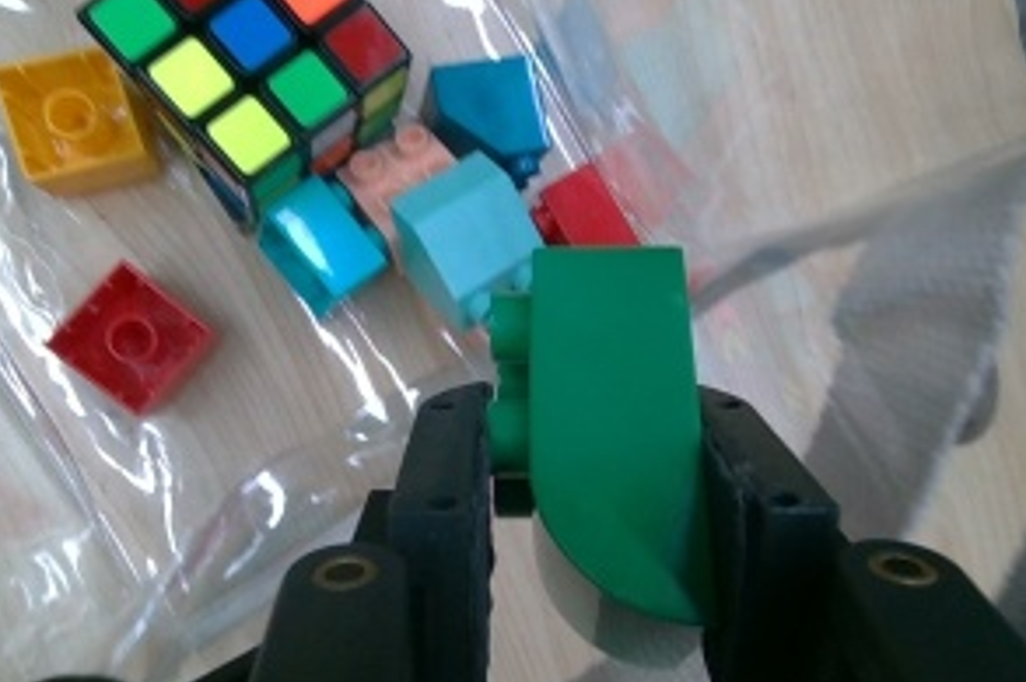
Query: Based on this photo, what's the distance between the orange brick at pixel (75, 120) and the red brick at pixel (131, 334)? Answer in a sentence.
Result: The distance of the orange brick at pixel (75, 120) from the red brick at pixel (131, 334) is about 0.061 m.
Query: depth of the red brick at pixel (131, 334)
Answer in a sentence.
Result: The depth of the red brick at pixel (131, 334) is 0.213 m.
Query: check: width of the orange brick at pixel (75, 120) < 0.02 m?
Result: No.
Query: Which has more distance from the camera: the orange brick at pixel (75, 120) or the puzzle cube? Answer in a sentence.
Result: Comparing the orange brick at pixel (75, 120) and the puzzle cube, the more distant object is the orange brick.
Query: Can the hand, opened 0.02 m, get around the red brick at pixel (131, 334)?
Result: No.
